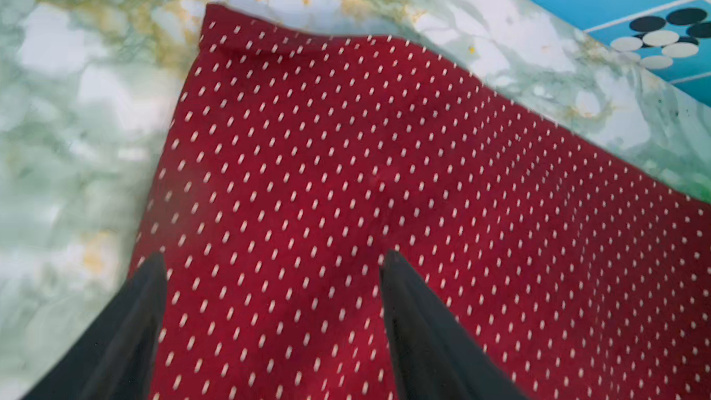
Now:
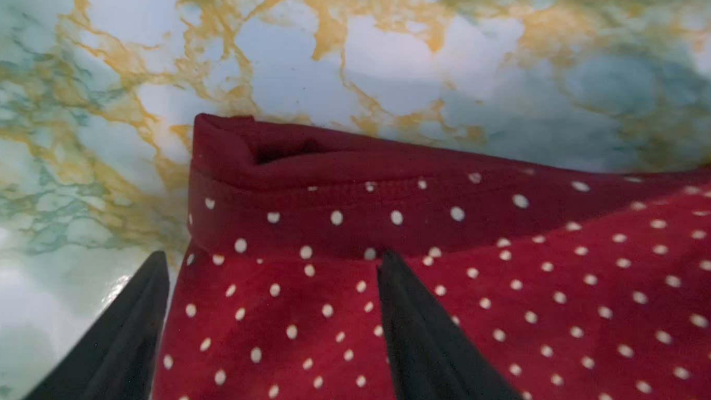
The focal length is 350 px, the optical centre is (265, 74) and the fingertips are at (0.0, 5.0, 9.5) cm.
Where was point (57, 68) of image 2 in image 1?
out of view
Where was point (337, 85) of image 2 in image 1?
[264, 10]
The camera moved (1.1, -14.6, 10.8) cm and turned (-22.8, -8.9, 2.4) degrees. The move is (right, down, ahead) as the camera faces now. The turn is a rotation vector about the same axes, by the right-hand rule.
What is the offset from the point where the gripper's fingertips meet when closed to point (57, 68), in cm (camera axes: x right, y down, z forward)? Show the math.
Match in image 1: out of view, so can't triangulate
Estimated depth ≈ 10.5 cm
Right of the camera = (x - centre x) × depth / focal length = (57 - 265) × 10.5 / 350 = -6.2 cm
Down from the camera = (y - centre y) × depth / focal length = (68 - 74) × 10.5 / 350 = -0.2 cm
Offset = (right, down, depth) - fingertips = (-6.2, -0.2, 10.5) - (0.0, 5.0, 9.5) = (-6.2, -5.2, 1.0) cm
Between the fingers? no
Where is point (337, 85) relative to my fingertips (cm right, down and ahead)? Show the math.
Match in image 1: (264, 10)
Lens distortion: small
Without the rotation = (264, 10) rotated by (22.8, 8.9, -2.4) degrees = (318, -158)
Parallax in y = -158 - 85 = -243 px
Pixels from centre = -158 - 74 = -232 px
Depth = (focal length × move down - pixels from centre × move ahead) / parallax = (350 × (-14.6) - (-232) × 10.8) / (-243) = (-5110 - (-2505.6)) / (-243) = -2604.4 / (-243) = 10.7 cm
Right of the camera = (x - centre x) × depth / focal length = (337 - 265) × 10.7 / 350 = 2.2 cm
Down from the camera = (y - centre y) × depth / focal length = (85 - 74) × 10.7 / 350 = 0.3 cm
Offset = (right, down, depth) - fingertips = (2.2, 0.3, 10.7) - (0.0, 5.0, 9.5) = (2.2, -4.7, 1.2) cm
Between the fingers? no
